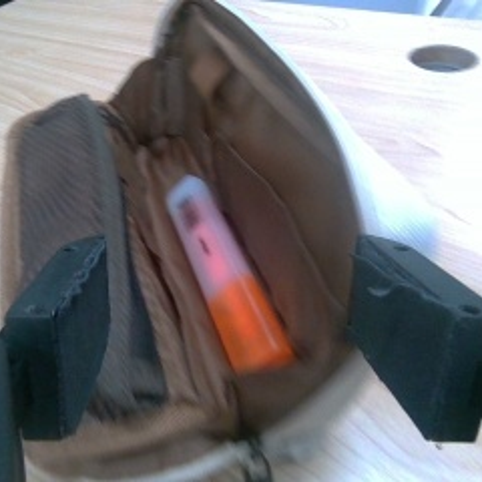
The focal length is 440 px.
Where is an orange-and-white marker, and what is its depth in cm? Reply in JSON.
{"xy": [223, 276], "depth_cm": 19.6}
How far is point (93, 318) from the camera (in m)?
0.087
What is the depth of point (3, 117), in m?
0.368
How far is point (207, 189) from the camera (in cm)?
23.6
